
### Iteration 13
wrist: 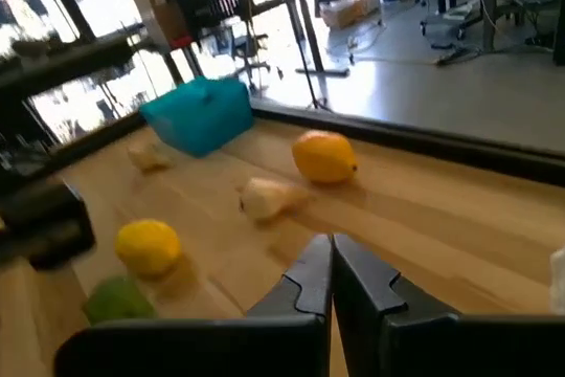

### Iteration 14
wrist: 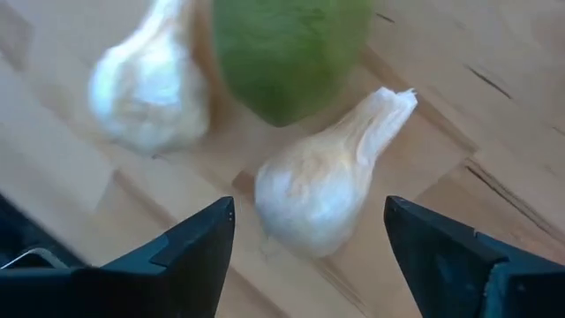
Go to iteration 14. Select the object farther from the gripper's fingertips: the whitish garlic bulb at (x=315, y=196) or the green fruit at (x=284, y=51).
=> the green fruit
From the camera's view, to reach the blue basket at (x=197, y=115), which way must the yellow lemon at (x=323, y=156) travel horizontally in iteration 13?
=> left
